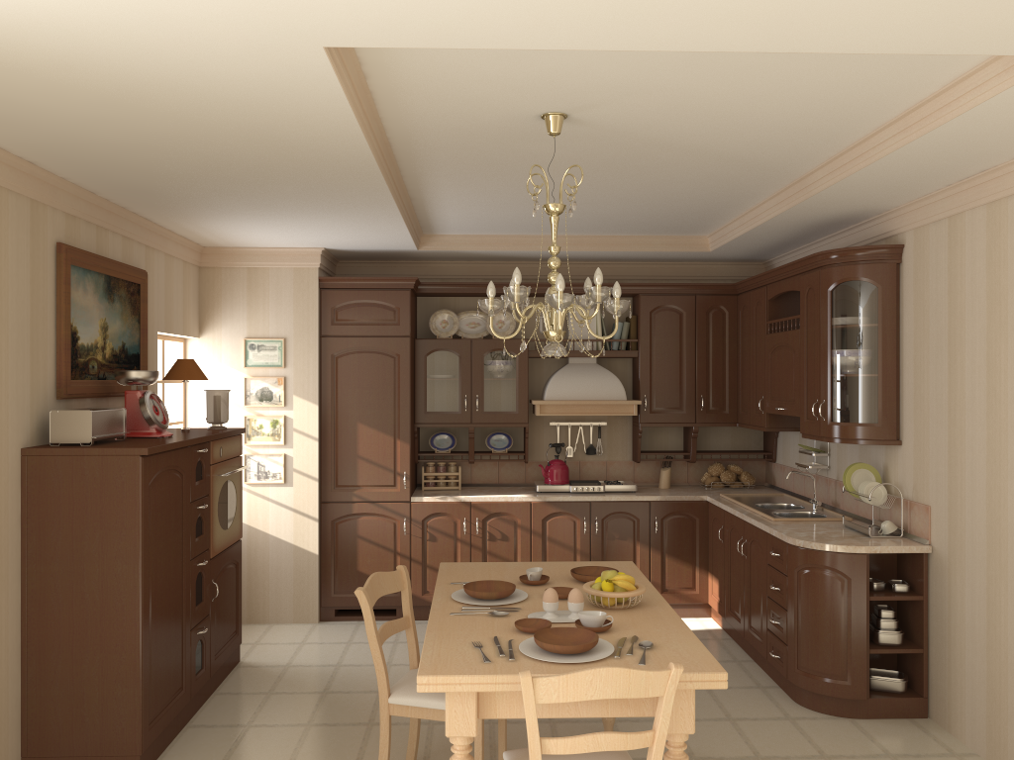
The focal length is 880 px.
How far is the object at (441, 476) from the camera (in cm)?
633.5
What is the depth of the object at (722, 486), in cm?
638.9
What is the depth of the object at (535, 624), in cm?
296.6
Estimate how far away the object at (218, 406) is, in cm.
493.9
